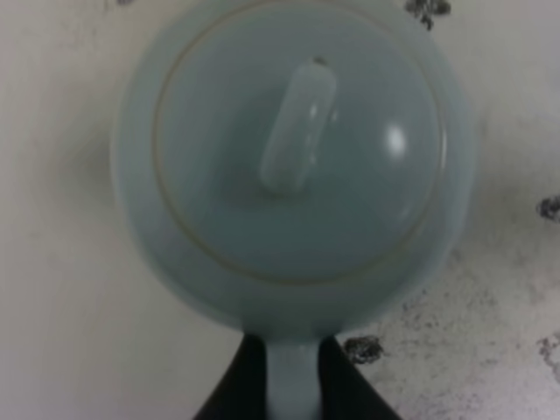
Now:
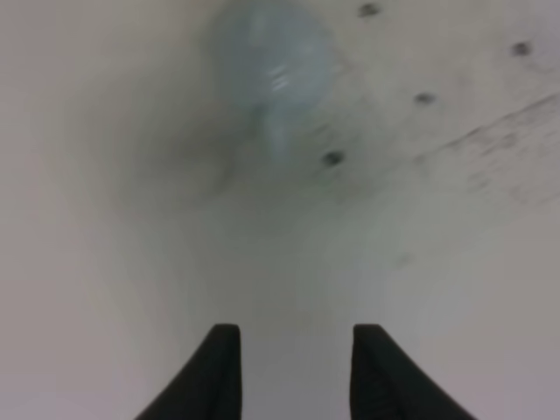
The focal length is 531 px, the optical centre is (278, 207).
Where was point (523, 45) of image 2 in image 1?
out of view
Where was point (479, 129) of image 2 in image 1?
out of view
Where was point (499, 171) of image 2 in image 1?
out of view
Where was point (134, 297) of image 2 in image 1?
out of view
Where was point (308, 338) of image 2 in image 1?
out of view
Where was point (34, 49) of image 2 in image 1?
out of view
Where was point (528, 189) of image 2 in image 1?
out of view
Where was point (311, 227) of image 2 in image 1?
out of view
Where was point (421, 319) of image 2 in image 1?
out of view
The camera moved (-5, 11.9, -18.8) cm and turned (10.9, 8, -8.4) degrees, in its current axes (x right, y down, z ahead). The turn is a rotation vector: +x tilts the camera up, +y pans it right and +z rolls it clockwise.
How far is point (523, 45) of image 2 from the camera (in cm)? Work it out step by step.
Match in image 1: out of view, so can't triangulate
Depth by eye ≈ 34.5 cm
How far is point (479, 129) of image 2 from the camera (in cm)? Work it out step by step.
Match in image 1: out of view, so can't triangulate
Depth by eye ≈ 34.2 cm
